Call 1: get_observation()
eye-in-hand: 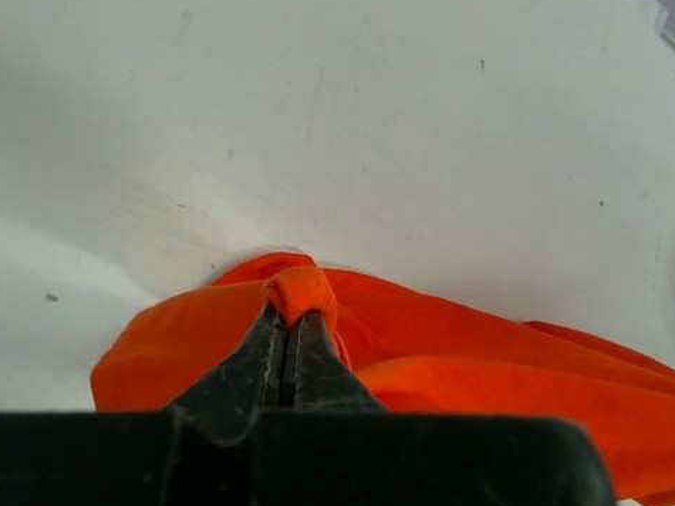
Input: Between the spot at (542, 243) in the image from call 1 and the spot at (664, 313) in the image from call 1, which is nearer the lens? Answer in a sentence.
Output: The spot at (542, 243) in the image from call 1 is in front.
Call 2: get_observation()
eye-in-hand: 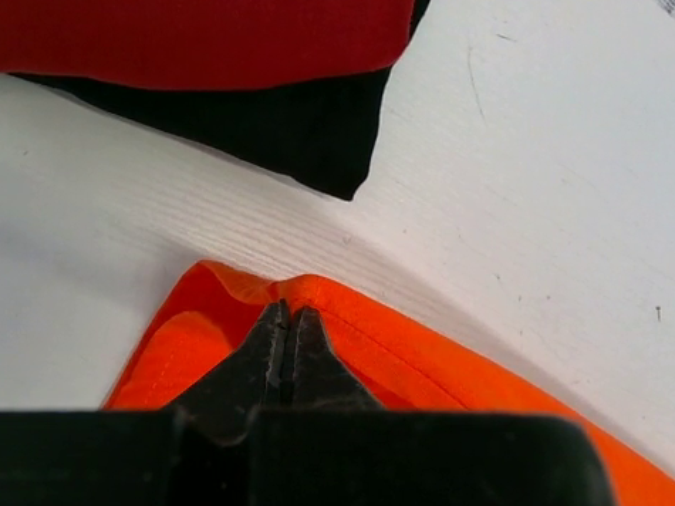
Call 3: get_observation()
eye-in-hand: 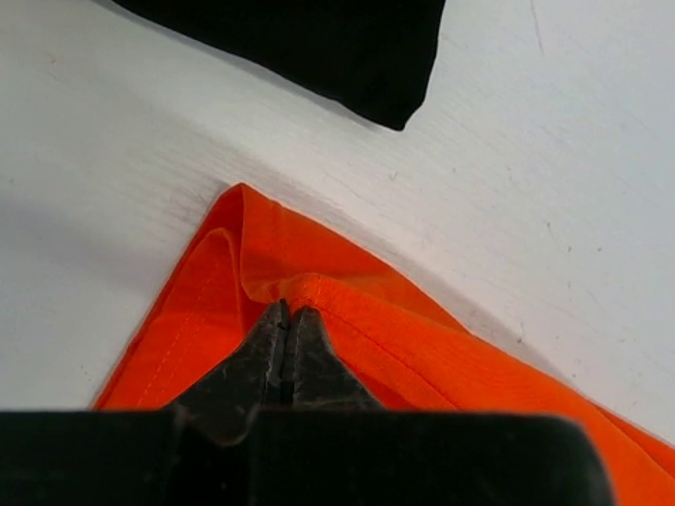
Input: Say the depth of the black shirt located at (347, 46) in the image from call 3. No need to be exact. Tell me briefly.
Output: About 211 mm from the camera.
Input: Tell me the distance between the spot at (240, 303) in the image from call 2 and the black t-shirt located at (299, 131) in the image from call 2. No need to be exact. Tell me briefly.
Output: Estimated: 76 mm.
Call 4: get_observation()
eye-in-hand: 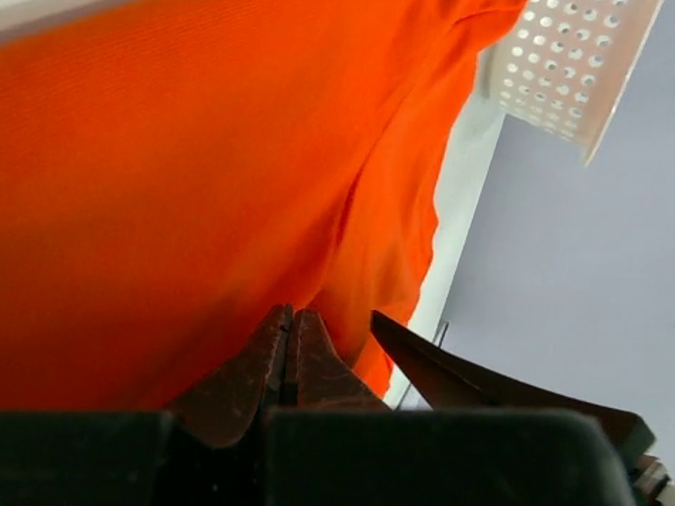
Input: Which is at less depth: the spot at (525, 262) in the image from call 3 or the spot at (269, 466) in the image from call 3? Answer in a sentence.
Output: The spot at (269, 466) in the image from call 3 is the nearer one.
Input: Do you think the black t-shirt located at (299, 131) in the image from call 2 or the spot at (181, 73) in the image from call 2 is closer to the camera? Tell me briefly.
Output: Closer: the spot at (181, 73) in the image from call 2
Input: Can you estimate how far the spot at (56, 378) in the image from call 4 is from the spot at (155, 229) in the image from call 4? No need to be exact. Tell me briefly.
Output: Best guess: 32 mm.
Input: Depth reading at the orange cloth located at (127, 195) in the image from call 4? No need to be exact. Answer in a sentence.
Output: I'd estimate 95 mm.
